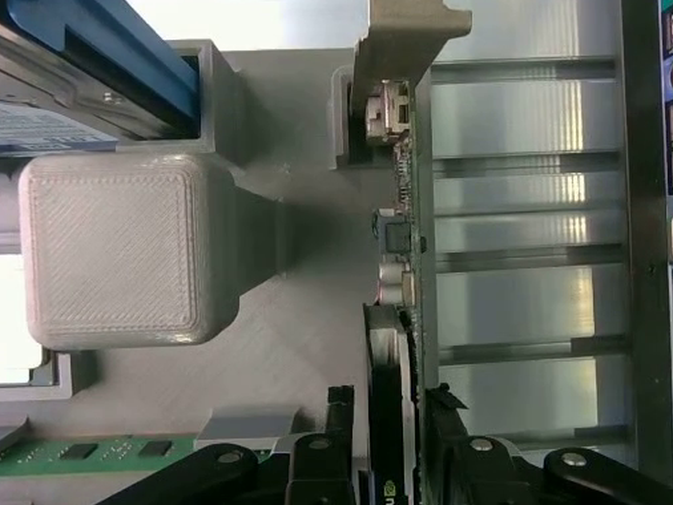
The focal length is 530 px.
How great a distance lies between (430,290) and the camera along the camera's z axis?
0.218 meters

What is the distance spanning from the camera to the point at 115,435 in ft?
0.723

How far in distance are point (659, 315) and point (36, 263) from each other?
214 mm

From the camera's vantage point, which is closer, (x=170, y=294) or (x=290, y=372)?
(x=170, y=294)

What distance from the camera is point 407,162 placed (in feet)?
0.452

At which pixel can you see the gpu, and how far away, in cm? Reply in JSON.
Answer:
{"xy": [390, 356], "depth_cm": 14.2}

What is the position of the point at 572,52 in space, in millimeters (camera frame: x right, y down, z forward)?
(100, -85, 213)

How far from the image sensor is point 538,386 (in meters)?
0.221

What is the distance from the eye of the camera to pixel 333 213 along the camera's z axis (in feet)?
0.706

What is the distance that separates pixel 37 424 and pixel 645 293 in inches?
9.92

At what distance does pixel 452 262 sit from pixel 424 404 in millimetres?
90

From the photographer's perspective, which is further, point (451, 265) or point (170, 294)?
point (451, 265)

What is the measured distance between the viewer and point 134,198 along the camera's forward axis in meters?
0.075

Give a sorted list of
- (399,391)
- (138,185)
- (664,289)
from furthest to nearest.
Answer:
(664,289), (399,391), (138,185)

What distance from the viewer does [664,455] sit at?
0.672 feet

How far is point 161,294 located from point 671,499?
0.087 metres

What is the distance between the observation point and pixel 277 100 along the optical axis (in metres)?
0.214

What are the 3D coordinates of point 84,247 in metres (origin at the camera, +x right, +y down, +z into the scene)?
(-0.035, -0.001, 0.075)
